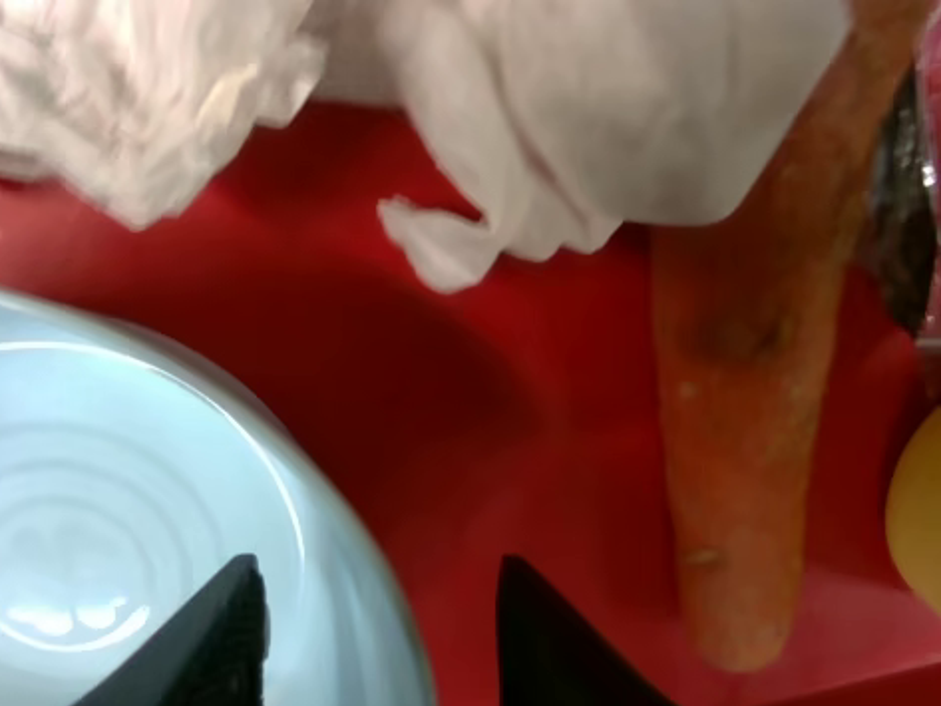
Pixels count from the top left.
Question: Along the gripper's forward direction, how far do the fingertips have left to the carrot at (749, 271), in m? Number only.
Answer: 0.015

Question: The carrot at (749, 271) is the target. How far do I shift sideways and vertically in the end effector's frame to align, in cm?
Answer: 5.2 right / 4.4 up

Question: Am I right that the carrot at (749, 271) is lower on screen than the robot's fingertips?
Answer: no

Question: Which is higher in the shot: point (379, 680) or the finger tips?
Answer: the finger tips

